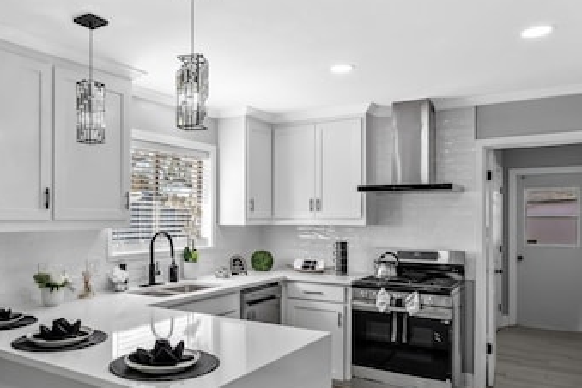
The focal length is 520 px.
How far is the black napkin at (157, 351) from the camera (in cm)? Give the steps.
Edge pixels: (127, 356), (193, 356)
Actual span ≈ 23.4 cm
Span in pixels = 193 - 127 = 66 px
Distance from the camera = focal length · actual span / span in pixels = 520 · 23.4 / 66 = 184.4 cm
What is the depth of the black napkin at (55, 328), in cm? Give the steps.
Edge pixels: (32, 336), (83, 331)
Actual span ≈ 22.6 cm
Span in pixels = √((83 - 32)² + (336 - 331)²) = 51 px
Distance from the camera = focal length · actual span / span in pixels = 520 · 22.6 / 51 = 230.4 cm
